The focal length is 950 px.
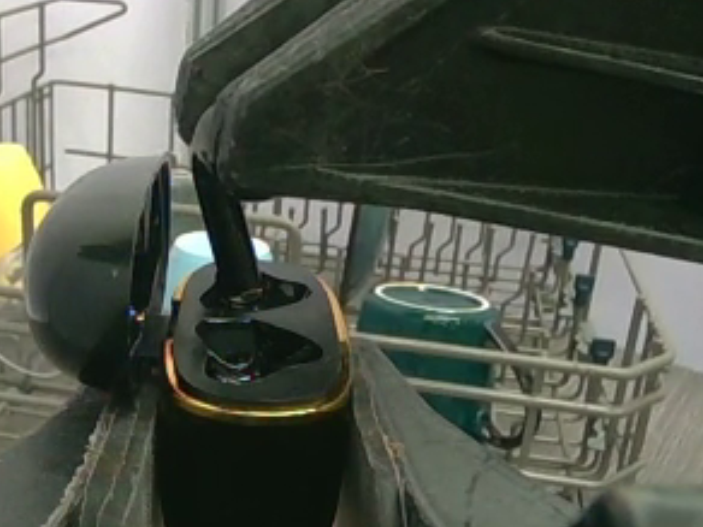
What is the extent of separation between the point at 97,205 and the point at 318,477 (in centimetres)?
4.0

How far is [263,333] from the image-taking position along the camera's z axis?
11.9 centimetres

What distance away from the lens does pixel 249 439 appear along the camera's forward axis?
0.106 metres

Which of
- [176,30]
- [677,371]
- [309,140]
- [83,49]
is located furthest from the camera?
[176,30]

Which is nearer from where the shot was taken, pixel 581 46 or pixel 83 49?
pixel 581 46

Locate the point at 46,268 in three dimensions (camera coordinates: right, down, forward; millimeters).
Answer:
(-32, 0, 98)

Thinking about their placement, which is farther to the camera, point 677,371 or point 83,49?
point 83,49

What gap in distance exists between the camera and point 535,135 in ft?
0.423

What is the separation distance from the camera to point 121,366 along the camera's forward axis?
106 mm

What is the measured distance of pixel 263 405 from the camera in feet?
0.348

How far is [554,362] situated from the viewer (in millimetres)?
438

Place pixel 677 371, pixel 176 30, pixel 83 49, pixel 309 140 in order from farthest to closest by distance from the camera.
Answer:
pixel 176 30 > pixel 83 49 > pixel 677 371 > pixel 309 140

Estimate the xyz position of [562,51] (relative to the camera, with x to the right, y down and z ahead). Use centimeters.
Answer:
(2.7, -2.7, 12.2)

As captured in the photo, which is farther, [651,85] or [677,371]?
[677,371]

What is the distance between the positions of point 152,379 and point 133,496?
2.8 cm

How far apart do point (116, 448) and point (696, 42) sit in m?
0.093

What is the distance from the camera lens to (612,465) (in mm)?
558

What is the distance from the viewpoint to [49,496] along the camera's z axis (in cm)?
8.2

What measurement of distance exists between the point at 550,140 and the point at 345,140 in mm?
30

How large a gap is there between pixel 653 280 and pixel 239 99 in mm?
791

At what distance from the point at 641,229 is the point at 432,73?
3.8 cm

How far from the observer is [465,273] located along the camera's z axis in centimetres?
88.8

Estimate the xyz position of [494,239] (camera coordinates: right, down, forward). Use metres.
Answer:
(0.132, -0.023, 0.897)
